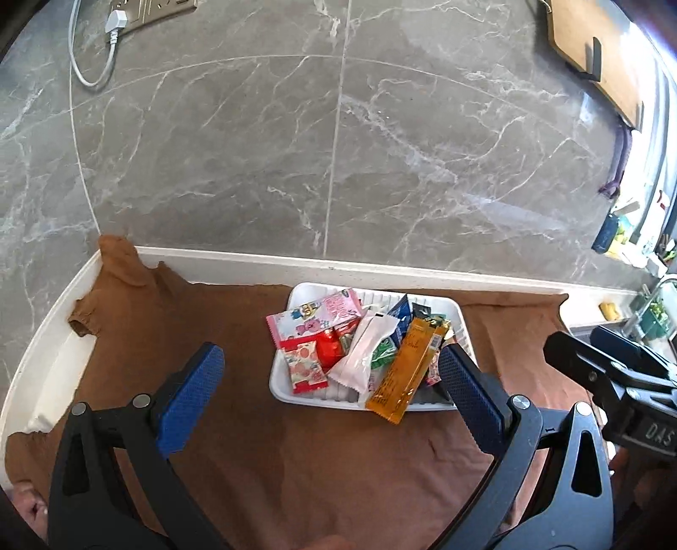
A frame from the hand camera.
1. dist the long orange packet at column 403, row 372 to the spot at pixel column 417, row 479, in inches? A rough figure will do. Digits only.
5
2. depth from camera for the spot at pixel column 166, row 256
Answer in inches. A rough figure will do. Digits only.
15
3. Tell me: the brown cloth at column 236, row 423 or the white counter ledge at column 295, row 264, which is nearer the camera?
brown cloth
